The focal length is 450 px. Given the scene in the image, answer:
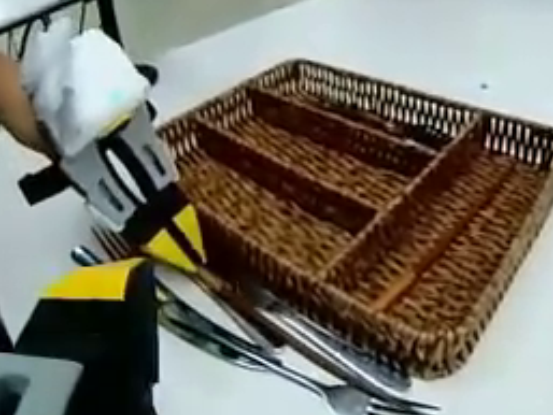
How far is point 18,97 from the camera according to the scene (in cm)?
29.7

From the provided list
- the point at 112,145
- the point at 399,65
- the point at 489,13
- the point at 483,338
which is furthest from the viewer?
the point at 489,13

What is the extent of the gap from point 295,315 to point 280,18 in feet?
2.330

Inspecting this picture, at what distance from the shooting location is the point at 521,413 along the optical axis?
23.5cm

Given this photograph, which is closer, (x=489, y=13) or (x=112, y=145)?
(x=112, y=145)

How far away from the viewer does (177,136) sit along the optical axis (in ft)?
1.587

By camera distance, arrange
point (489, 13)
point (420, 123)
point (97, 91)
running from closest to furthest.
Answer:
point (97, 91)
point (420, 123)
point (489, 13)

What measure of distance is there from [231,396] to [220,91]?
454 mm

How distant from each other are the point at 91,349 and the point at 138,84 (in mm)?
218

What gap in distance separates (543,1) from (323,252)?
877 mm

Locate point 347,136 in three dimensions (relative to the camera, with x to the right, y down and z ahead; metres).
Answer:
(0.071, -0.071, 0.448)

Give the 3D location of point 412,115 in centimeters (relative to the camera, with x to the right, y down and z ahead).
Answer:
(14.6, -9.9, 47.1)

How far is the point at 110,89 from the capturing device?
0.261m

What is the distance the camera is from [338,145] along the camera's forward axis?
0.463 metres

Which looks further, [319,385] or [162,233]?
[162,233]

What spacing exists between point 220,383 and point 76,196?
28.4 cm

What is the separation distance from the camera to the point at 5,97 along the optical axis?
0.981 ft

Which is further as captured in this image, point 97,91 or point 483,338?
point 483,338

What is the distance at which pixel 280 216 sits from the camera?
41.1cm

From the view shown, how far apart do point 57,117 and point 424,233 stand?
11.34 inches

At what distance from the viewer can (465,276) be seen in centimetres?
32.1

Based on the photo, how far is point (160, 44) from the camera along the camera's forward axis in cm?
297.6

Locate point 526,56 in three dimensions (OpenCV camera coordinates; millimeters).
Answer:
(390, -227, 610)
